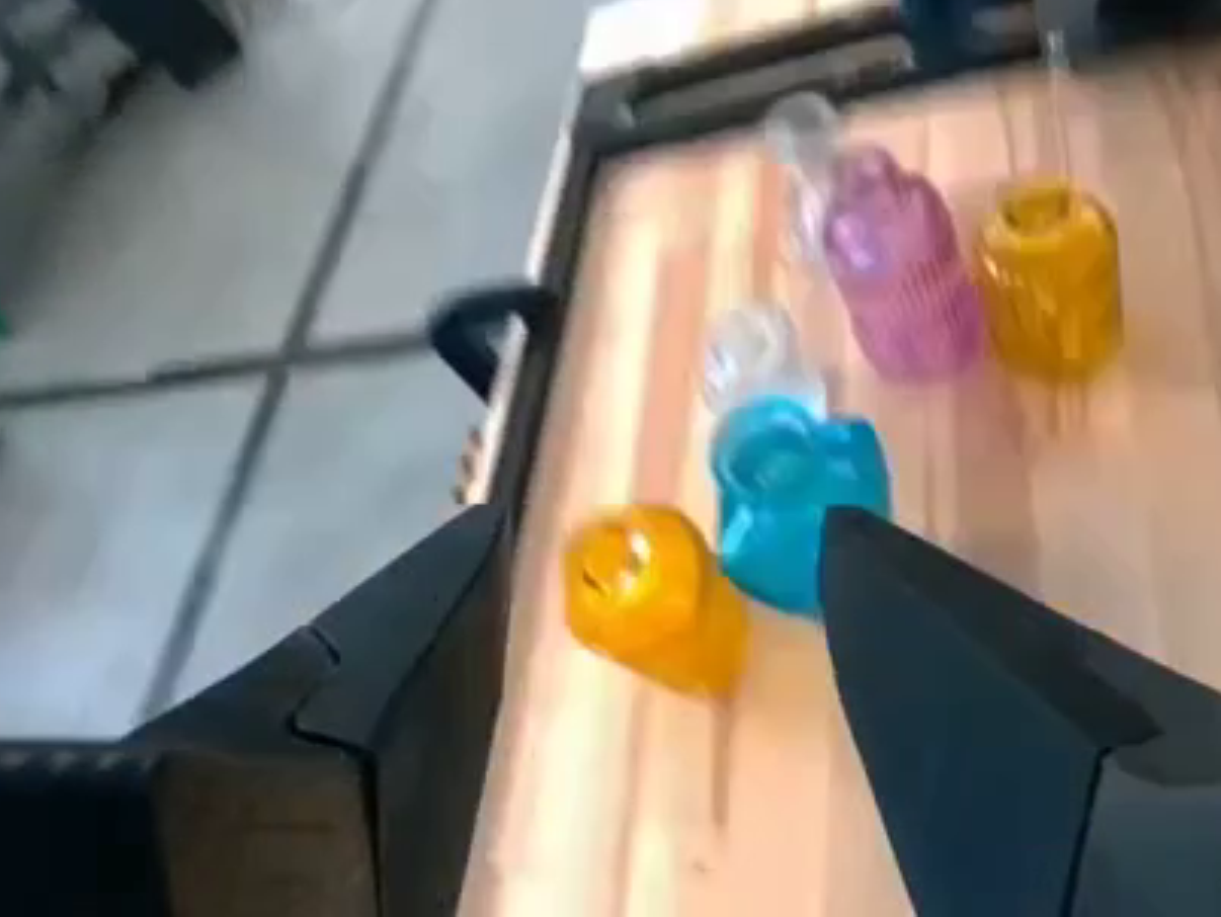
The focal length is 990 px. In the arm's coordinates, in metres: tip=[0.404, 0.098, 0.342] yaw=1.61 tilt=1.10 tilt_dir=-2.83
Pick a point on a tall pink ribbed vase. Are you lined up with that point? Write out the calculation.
Tall pink ribbed vase: at (897, 265)
Where the gripper would land if lowered straight down: below the image
Error right in the image ≈ 0.011 m
Error up in the image ≈ 0.285 m
Image right, in the arm's axes = (cos(yaw), sin(yaw)) = (cos(1.61), sin(1.61)) = (-0.039, 0.999)
Image up, in the arm's axes = (-sin(yaw), cos(yaw)) = (-0.999, -0.039)
Move = error right · image right + error up · image up = 0.011 · (-0.039, 0.999) + 0.285 · (-0.999, -0.039) = (-0.285, 0.000) m
Target = tip + move = (0.404, 0.098) + (-0.285, 0.000) = (0.119, 0.098) m
Distance to move = √((-0.285)² + 0.000²) = 0.285 m
Lined up (within 0.02 m)? 0.285 ≥ 0.02, so no
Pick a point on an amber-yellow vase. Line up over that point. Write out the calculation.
Amber-yellow vase: at (1046, 247)
Where the gripper would land if lowered straight down: below the image
Error right in the image ≈ 0.073 m
Error up in the image ≈ 0.261 m
Image right, in the arm's axes = (cos(yaw), sin(yaw)) = (cos(1.61), sin(1.61)) = (-0.039, 0.999)
Image up, in the arm's axes = (-sin(yaw), cos(yaw)) = (-0.999, -0.039)
Move = error right · image right + error up · image up = 0.073 · (-0.039, 0.999) + 0.261 · (-0.999, -0.039) = (-0.264, 0.063) m
Target = tip + move = (0.404, 0.098) + (-0.264, 0.063) = (0.140, 0.161) m
Distance to move = √((-0.264)² + 0.063²) = 0.271 m
Lined up before moving (within 0.02 m)? 0.271 ≥ 0.02, so no
